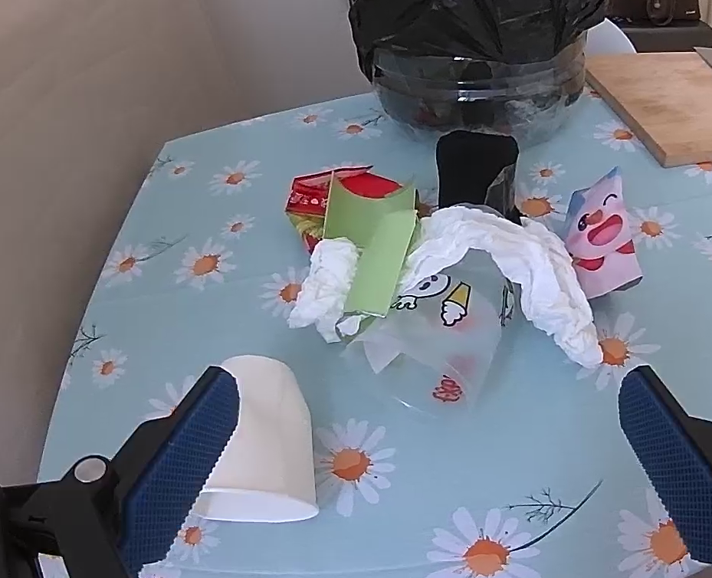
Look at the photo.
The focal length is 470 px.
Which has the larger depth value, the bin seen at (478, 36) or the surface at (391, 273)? the bin seen at (478, 36)
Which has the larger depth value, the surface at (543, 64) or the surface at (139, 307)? the surface at (139, 307)
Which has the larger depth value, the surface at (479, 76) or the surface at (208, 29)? the surface at (208, 29)
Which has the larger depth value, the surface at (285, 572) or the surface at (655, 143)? the surface at (655, 143)
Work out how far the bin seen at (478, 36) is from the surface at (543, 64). about 0.070 m
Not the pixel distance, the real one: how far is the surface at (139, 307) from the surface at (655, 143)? about 0.529 m
